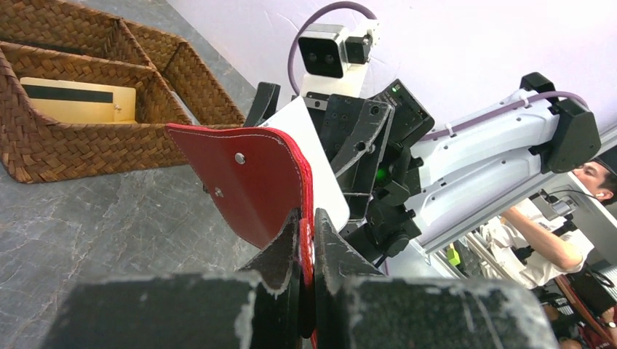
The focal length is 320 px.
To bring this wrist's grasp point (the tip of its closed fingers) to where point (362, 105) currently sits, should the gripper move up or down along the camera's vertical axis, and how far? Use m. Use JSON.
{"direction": "up", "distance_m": 0.076}

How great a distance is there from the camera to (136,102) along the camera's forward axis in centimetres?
40.4

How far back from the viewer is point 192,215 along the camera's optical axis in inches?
15.31

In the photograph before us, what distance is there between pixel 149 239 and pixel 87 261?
6.1 cm

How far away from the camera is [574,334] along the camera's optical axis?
2786 millimetres

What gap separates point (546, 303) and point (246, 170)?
3939 millimetres

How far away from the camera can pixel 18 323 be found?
22.1cm

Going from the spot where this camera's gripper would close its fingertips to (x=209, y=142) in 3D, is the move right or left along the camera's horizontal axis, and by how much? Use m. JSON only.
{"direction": "left", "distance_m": 0.053}

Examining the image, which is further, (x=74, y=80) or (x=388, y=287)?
(x=74, y=80)

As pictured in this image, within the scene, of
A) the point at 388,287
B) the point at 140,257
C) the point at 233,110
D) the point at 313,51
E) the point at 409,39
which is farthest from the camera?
the point at 409,39

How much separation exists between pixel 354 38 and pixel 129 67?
0.265 metres

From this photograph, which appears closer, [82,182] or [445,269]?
[82,182]

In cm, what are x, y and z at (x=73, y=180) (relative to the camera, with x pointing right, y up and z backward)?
(-24.0, -0.5, -31.1)

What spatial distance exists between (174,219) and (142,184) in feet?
0.184

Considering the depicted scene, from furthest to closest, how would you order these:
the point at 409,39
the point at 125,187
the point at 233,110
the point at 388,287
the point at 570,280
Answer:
the point at 570,280, the point at 409,39, the point at 233,110, the point at 125,187, the point at 388,287

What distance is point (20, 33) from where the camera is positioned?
0.347 m

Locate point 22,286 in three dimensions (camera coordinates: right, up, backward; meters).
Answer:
(-0.219, -0.084, -0.235)

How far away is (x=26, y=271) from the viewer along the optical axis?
0.242 m

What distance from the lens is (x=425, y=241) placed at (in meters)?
0.832

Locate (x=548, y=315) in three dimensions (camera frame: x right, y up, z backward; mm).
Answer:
(2208, -1317, -2930)

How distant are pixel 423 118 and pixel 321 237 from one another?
0.908ft

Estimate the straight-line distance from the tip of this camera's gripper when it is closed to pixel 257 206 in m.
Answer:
0.036

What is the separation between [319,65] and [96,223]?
0.262 metres

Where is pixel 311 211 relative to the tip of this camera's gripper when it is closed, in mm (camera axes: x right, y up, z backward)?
(1, 4, 21)

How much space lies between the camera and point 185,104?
51.2 centimetres

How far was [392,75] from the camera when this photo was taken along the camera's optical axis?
0.715 metres

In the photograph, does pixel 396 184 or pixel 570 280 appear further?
pixel 570 280
